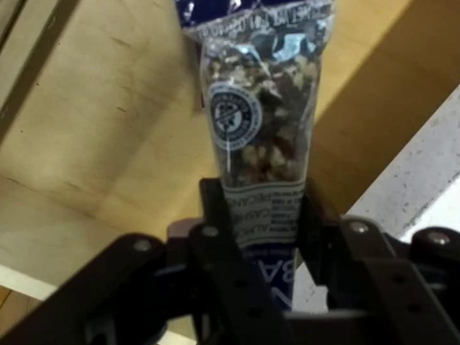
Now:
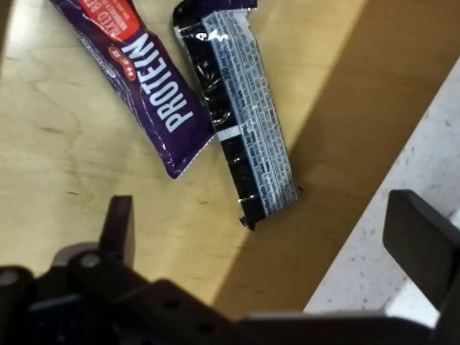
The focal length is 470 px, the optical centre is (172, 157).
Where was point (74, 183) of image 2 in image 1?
[126, 100]
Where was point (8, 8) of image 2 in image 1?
out of view
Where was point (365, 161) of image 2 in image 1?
[378, 141]
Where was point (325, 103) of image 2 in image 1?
[360, 78]
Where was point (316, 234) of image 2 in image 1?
hidden
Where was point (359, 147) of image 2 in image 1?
[377, 127]
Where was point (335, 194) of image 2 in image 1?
[346, 167]
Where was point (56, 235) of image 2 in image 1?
[95, 146]
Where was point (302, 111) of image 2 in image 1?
[338, 81]
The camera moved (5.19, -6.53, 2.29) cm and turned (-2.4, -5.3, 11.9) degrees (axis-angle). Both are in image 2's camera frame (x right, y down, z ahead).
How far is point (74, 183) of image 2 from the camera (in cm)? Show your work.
Match in image 1: (126, 100)
Lens distortion: small
Without the rotation = (126, 100) rotated by (2.4, 5.3, -11.9) degrees = (156, 87)
Shift in y = 87 - 183 = -96 px
Pixels from centre = 87 - 157 = -70 px
Depth = (focal length × move down - pixels from centre × move ahead) / shift = (470 × (-6.53) - (-70) × 2.29) / (-96) = (-3069.1 - (-160.3)) / (-96) = -2908.8 / (-96) = 30.3 cm
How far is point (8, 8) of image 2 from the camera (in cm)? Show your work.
Match in image 1: out of view, so can't triangulate
Estimated depth ≈ 24.7 cm
